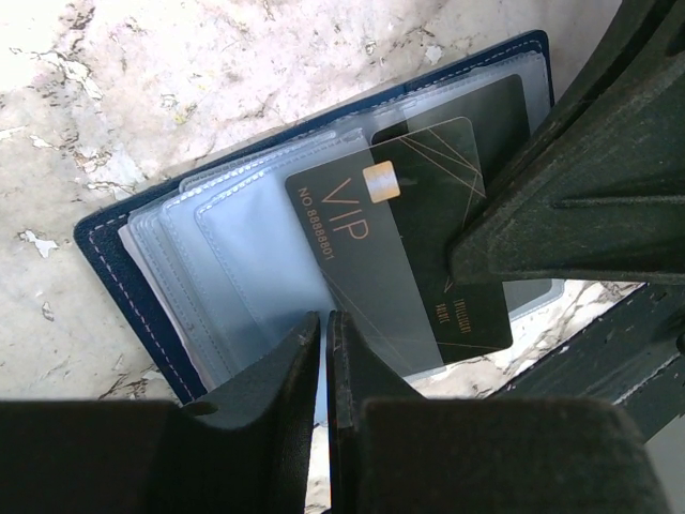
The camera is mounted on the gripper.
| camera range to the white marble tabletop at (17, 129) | 0.109 m. |
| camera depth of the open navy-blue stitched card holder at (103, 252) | 0.119 m. |
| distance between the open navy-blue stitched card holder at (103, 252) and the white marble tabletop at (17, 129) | 0.034 m. |
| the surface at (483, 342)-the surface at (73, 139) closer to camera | The surface at (73, 139). |
